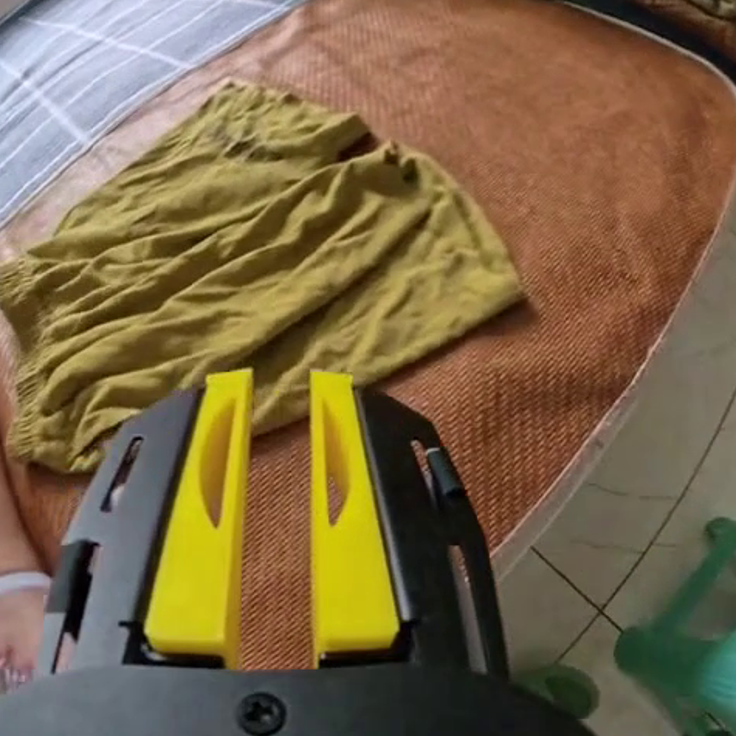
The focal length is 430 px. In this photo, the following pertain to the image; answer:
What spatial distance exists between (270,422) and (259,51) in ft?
1.925

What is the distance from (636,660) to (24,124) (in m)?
1.559

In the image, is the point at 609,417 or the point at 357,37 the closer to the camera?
the point at 609,417

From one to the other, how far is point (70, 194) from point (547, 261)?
0.586 meters

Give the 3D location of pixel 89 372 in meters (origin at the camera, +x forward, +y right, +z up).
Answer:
(0.330, -0.243, -0.003)

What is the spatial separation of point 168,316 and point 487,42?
1.775 feet

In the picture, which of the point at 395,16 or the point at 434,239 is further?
the point at 395,16

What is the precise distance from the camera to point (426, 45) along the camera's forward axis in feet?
1.642

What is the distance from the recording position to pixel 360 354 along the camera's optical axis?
323mm

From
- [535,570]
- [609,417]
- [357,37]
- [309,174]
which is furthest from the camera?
[535,570]

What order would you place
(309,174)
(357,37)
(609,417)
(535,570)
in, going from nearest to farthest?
(609,417) < (309,174) < (357,37) < (535,570)

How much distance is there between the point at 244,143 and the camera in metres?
0.442

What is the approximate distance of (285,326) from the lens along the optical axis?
1.095 feet

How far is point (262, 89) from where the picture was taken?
0.477 m

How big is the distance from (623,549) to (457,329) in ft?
2.335

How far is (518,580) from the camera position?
2.441 ft

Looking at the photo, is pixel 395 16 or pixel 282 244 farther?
pixel 395 16

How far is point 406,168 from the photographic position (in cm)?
40.0

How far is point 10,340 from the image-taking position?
38.3 cm

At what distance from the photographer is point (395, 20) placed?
537 mm

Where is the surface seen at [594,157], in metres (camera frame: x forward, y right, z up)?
(0.392, 0.239, 0.213)

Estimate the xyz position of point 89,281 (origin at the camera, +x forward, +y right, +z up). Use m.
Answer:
(0.381, -0.283, 0.092)

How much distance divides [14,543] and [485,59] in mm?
742
